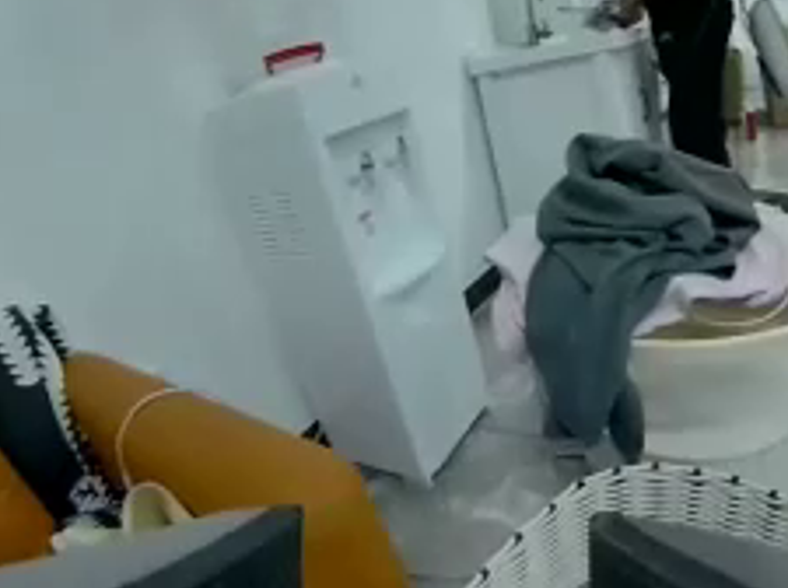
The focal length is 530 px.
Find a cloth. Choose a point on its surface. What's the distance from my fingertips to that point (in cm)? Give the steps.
Where the fingertips would meet: at (414, 512), depth ~ 10.7 cm
Cloth: at (635, 215), depth ~ 63.0 cm
Forward = object depth - fingertip depth = 63.0 - 10.7 = 52.3 cm
Right of the fingertips ~ 23.9 cm
Down from the fingertips ~ -11.3 cm
Straight-line distance = sqrt(forward**2 + right**2 + down**2) = sqrt(52.3**2 + 23.9**2 + (-11.3)**2) = 58.6 cm
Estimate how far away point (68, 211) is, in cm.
76.7
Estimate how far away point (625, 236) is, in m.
0.635
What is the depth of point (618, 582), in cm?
7.7
